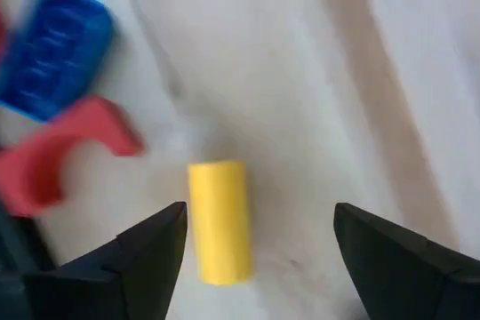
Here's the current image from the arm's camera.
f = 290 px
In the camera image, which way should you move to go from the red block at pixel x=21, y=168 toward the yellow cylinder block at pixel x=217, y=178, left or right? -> right
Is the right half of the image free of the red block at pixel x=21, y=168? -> yes
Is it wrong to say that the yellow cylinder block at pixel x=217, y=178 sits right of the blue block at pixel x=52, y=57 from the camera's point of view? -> no
